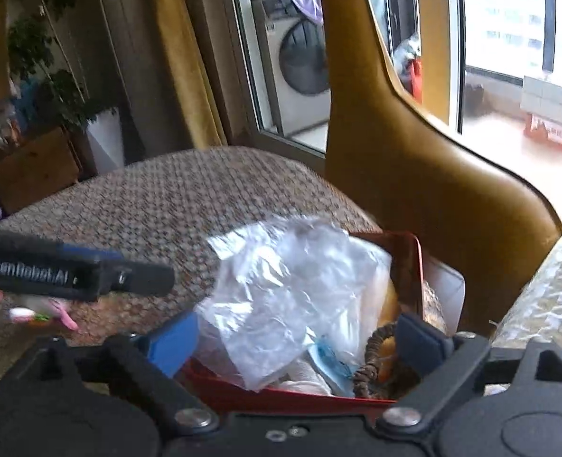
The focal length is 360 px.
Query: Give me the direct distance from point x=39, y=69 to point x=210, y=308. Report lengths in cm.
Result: 195.2 centimeters
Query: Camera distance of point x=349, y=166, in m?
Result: 0.833 meters
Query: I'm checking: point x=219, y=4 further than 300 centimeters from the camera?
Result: Nope
